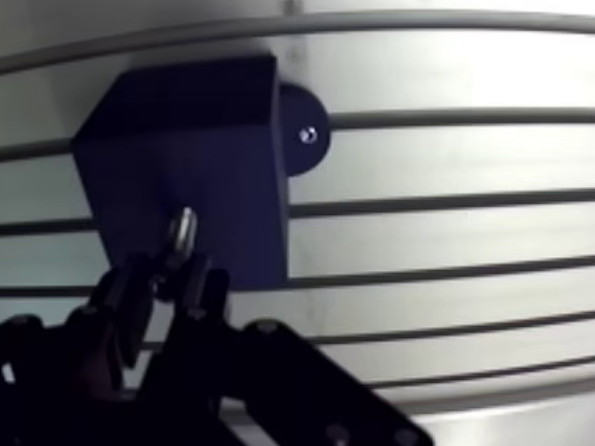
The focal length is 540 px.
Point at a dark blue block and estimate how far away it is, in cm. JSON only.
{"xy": [177, 141], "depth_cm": 18.3}
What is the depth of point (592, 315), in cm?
32.7
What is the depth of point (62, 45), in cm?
24.6
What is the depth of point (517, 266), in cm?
30.6
